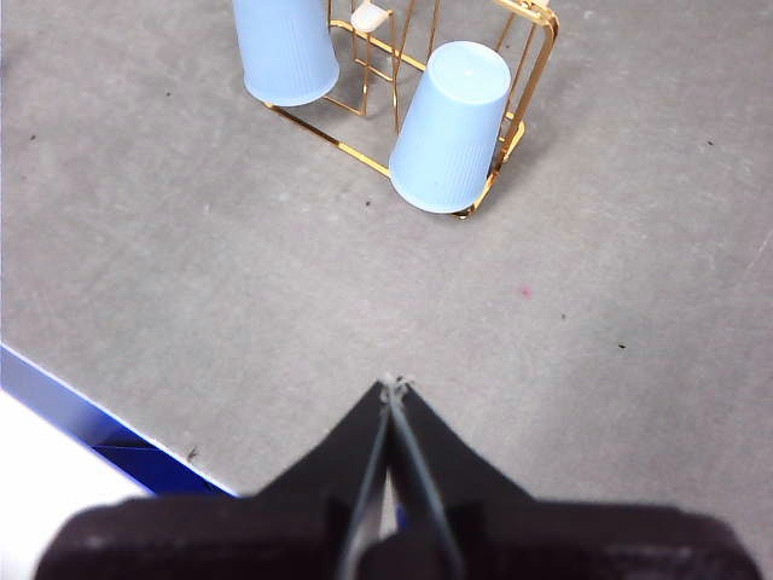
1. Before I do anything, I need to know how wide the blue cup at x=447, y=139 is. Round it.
Approximately 7 cm
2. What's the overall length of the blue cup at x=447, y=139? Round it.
Approximately 13 cm
